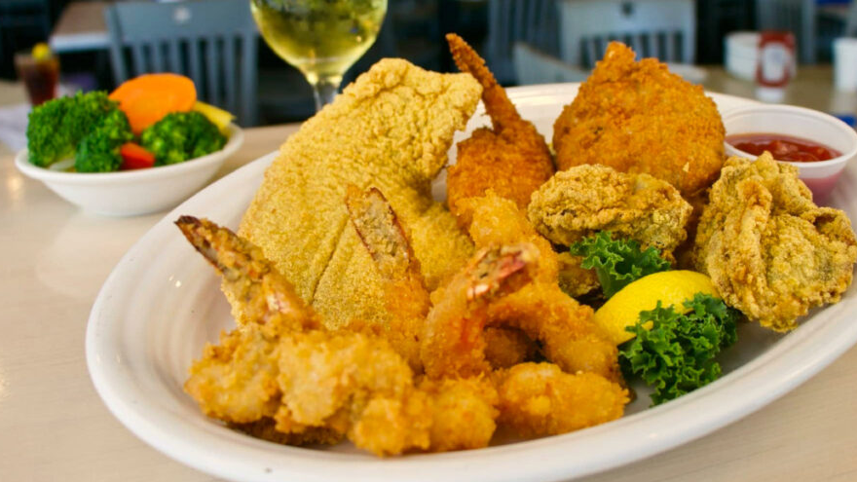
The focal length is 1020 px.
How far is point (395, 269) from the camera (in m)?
0.391
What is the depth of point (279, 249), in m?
0.427
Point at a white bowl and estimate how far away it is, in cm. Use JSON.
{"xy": [132, 183], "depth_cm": 49.9}
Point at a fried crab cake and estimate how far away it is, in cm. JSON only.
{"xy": [642, 124], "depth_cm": 47.9}
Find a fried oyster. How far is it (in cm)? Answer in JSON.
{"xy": [773, 242], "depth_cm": 40.4}
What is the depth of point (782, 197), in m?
0.426
